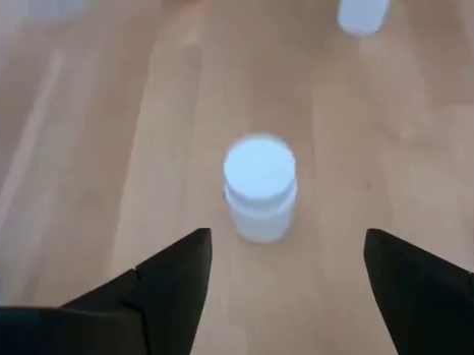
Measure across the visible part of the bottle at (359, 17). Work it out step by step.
Actual size ≈ 4.1 cm
Endpoints: (338, 17), (384, 17)
Apparent size = 384 - 338 = 46 px
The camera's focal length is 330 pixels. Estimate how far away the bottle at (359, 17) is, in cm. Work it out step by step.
Distance = focal length * actual size / apparent size = 330 * 4.1 / 46 = 29.4 cm
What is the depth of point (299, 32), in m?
0.308
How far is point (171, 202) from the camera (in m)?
0.250
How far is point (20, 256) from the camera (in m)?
0.233
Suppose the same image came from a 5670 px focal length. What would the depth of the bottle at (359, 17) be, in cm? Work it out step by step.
Distance = focal length * actual size / apparent size = 5670 * 4.1 / 46 = 505.4 cm
